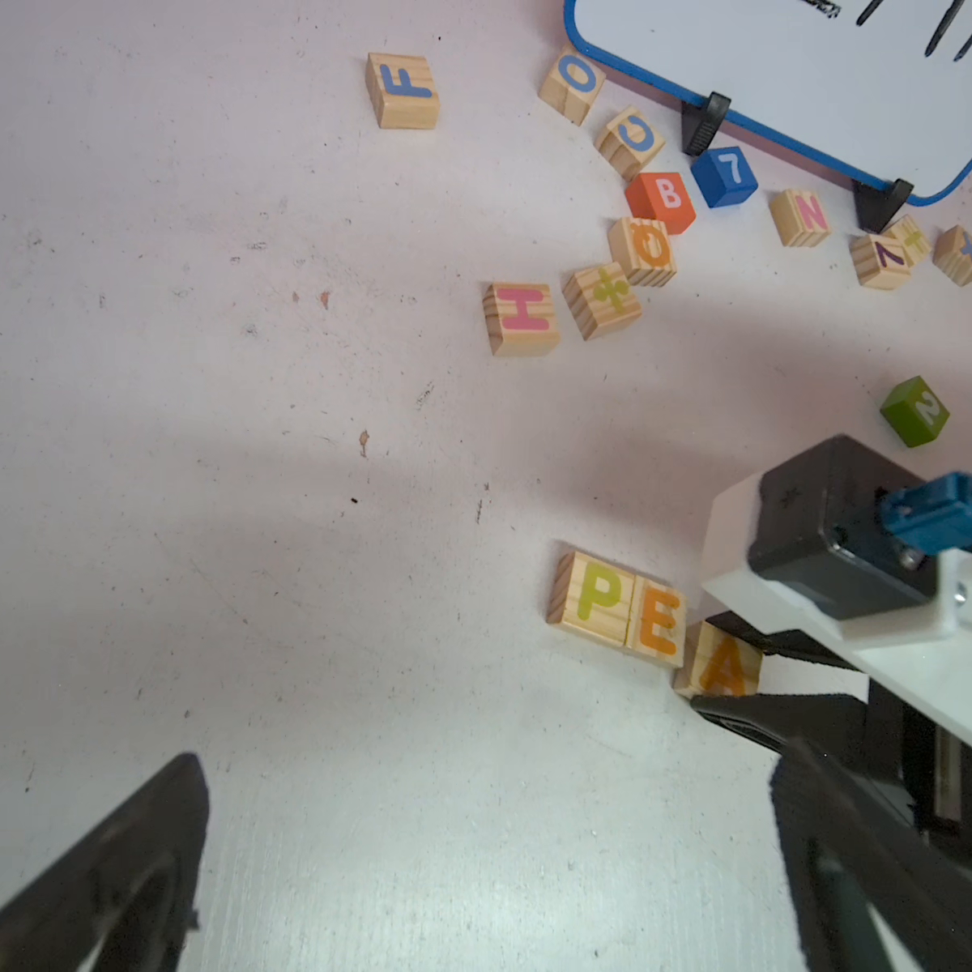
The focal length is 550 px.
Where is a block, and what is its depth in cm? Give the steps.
Location: (403, 92)
Opposite edges: (368, 90), (436, 90)
Apparent span = 436 − 368 = 68 px
Actual span ≈ 3.3 cm
Depth = focal length × actual span / apparent span = 550 × 3.3 / 68 = 26.7 cm
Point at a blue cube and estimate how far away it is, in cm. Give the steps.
Location: (722, 173)
Opposite edges: (711, 150), (736, 204)
Apparent span = √((736 − 711)² + (204 − 150)²) = 60 px
Actual span ≈ 3.4 cm
Depth = focal length × actual span / apparent span = 550 × 3.4 / 60 = 31.2 cm
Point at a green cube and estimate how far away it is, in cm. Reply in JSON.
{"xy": [916, 413], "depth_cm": 32.5}
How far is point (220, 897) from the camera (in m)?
0.171
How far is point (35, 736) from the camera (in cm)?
16.8
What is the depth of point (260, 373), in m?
0.220
